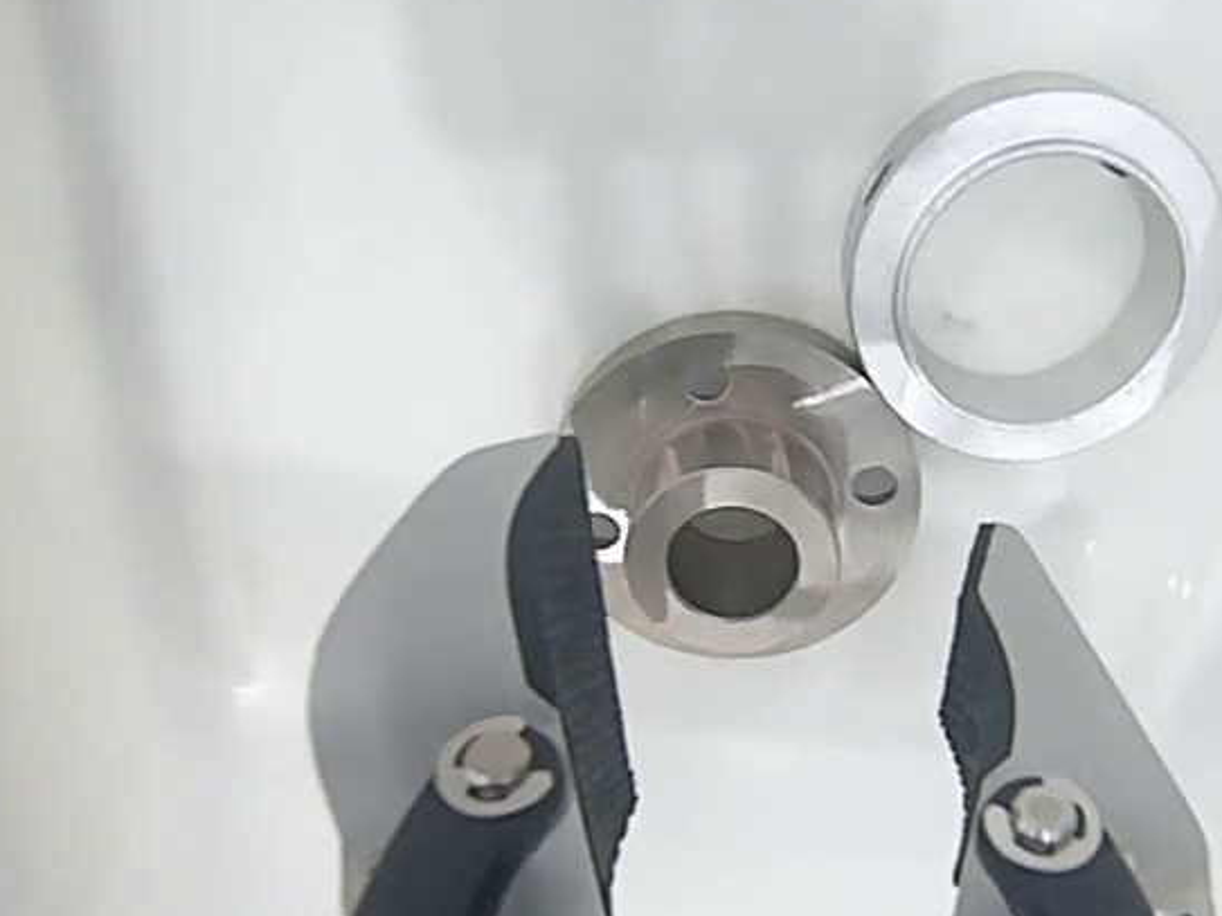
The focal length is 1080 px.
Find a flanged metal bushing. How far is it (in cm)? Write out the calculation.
Pixel: (752, 482)
Edge pixels: (718, 314), (784, 652)
Size in pixels = sqrt((784 - 718)**2 + (652 - 314)**2) = 344 px
Real size ~ 4.8 cm
Depth = focal length * real size / size in pixels = 1080 * 4.8 / 344 = 15.1 cm
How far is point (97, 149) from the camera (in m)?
0.139
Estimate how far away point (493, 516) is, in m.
0.110
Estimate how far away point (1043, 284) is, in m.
0.148
